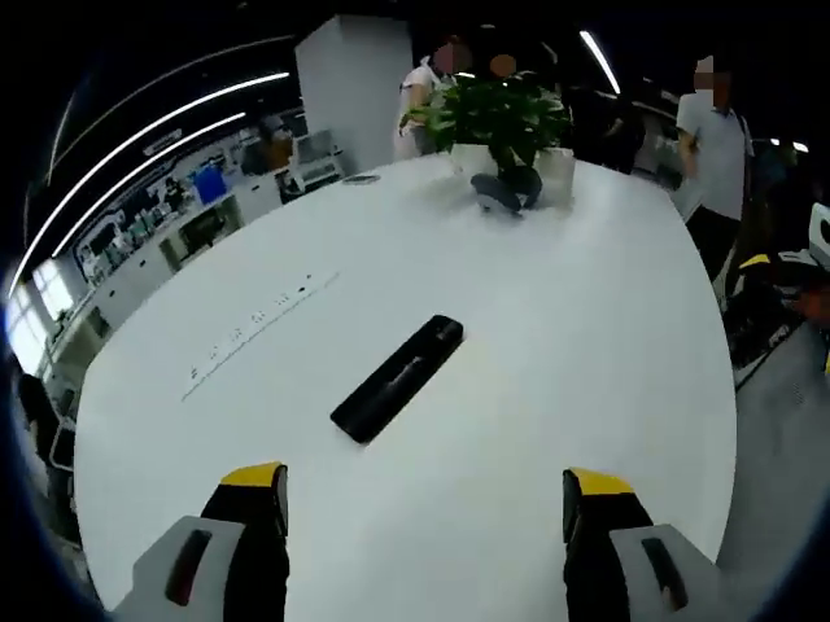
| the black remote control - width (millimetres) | 41 |
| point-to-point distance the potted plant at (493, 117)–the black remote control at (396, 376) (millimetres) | 536 |
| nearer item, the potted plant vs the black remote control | black remote control |
